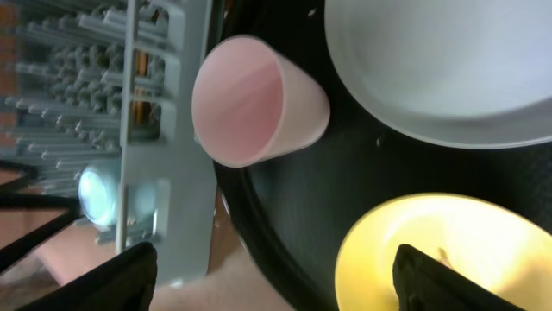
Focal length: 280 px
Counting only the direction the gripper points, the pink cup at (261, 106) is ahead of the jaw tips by 139 mm.
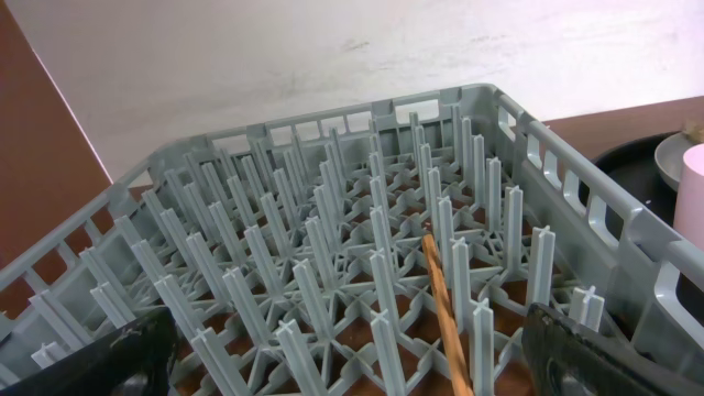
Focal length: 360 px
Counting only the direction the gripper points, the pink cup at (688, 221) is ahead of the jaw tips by 160 mm.
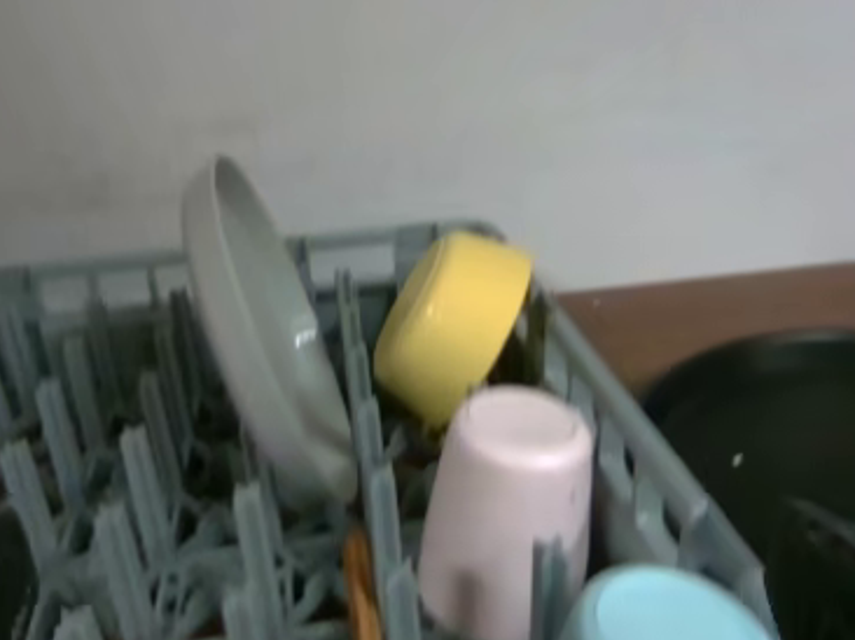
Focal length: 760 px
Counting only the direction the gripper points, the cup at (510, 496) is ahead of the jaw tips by 152 mm.
